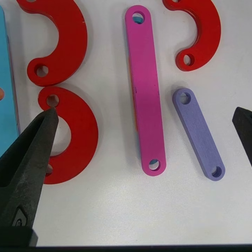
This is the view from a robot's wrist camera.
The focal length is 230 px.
<question>the purple strip near (198, 135) how wide
[cm]</question>
<answer>approx. 2 cm</answer>
<question>Quick question, how long is the purple strip near (198, 135) in cm?</question>
<answer>approx. 9 cm</answer>
<question>what is distance between the pink strip near (146, 91) and the purple strip near (198, 135)
[cm]</question>
<answer>approx. 6 cm</answer>
